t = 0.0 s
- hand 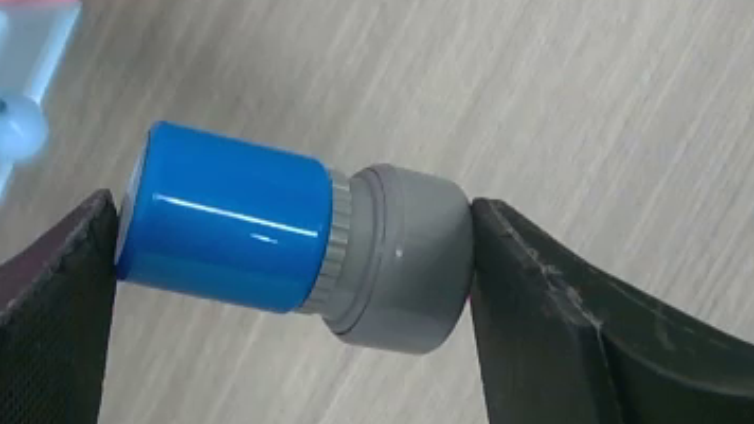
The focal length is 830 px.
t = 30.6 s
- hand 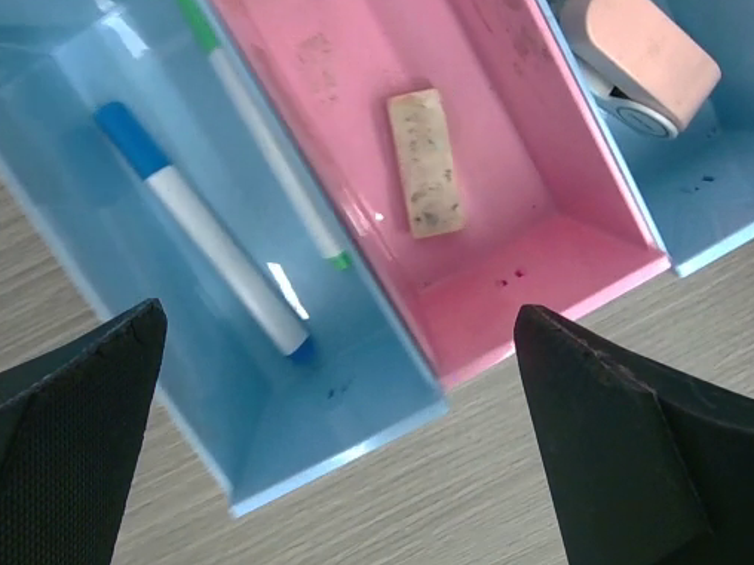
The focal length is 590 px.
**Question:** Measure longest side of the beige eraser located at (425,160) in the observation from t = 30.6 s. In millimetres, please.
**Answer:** roughly 55 mm

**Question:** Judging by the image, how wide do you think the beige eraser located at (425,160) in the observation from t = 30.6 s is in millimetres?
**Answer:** roughly 21 mm

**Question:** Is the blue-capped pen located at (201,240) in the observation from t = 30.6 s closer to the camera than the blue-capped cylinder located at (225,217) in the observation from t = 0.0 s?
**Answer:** no

